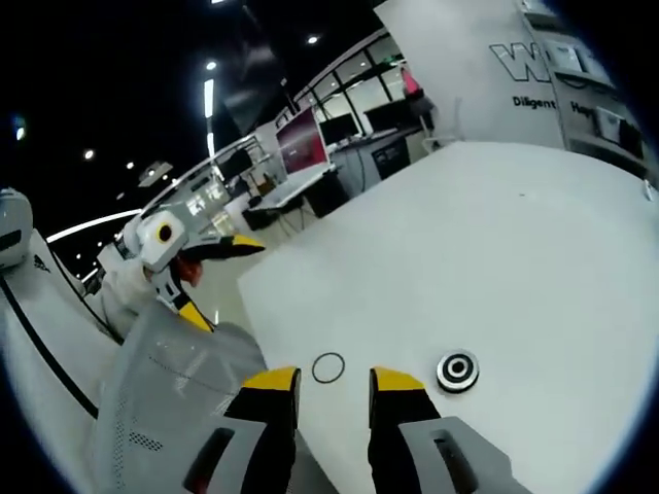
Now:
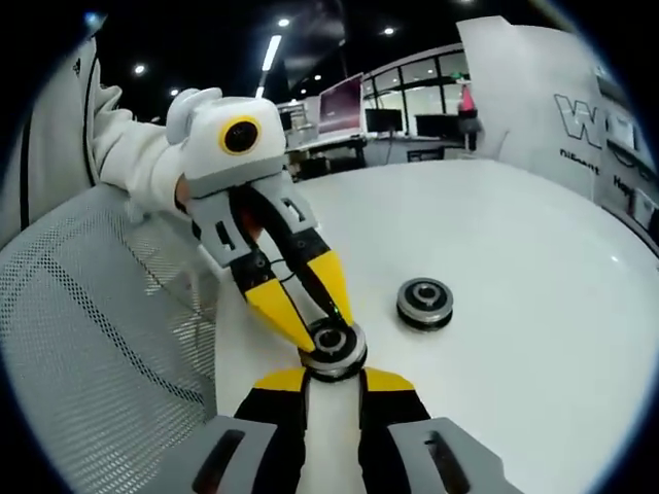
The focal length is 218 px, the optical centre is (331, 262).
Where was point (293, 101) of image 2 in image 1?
[245, 136]
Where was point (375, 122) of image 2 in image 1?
[330, 134]
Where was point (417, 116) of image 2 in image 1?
[366, 112]
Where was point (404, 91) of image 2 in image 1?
[345, 91]
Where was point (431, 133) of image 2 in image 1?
[386, 125]
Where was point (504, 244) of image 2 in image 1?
[506, 270]
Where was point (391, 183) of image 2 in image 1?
[381, 220]
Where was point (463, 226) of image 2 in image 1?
[467, 262]
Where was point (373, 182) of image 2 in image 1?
[363, 223]
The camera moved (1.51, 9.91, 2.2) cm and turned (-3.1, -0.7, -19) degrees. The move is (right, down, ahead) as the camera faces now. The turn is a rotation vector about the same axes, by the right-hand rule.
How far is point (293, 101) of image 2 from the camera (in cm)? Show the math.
In image 1: (245, 136)
Lens distortion: too large to triangulate
Depth ~ 433.3 cm
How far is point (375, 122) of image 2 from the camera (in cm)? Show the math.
In image 1: (330, 134)
Lens distortion: too large to triangulate
Depth ~ 225.5 cm
